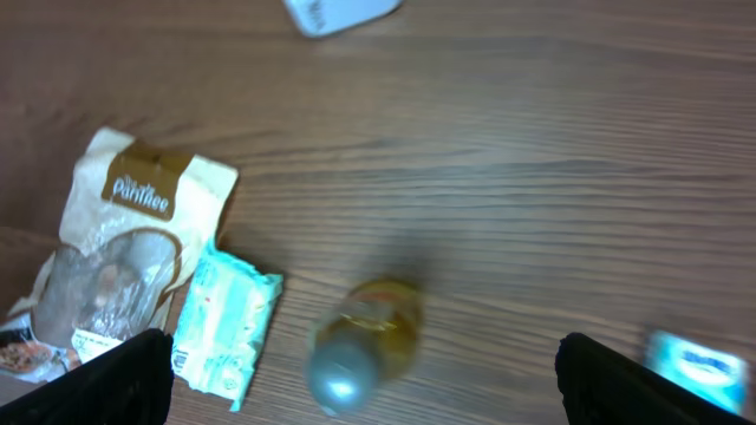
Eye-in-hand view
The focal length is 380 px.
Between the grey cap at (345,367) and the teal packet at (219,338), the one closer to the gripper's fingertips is the grey cap.
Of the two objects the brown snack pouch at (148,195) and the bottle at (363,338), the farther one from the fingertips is the brown snack pouch.
